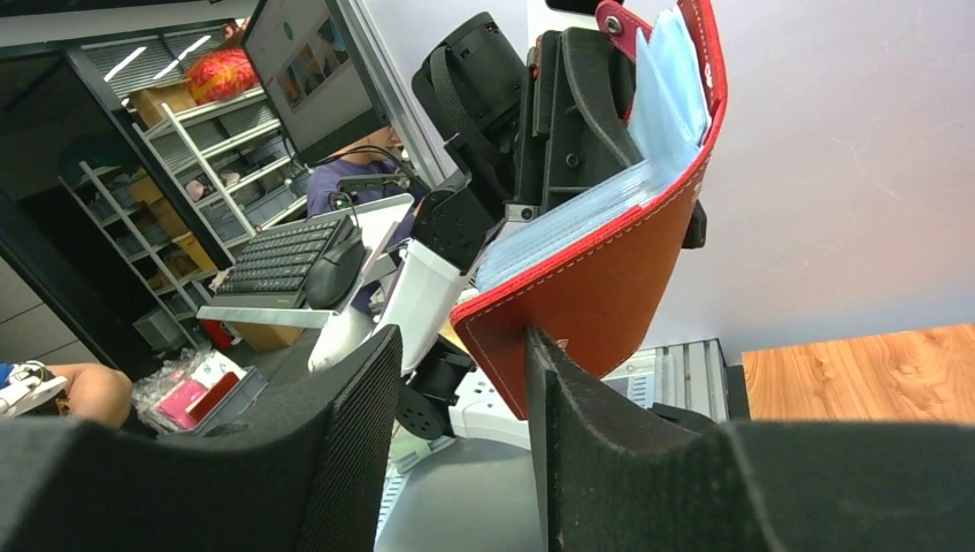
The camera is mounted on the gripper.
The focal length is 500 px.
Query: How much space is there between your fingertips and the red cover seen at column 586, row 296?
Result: I estimate 3.9 cm.
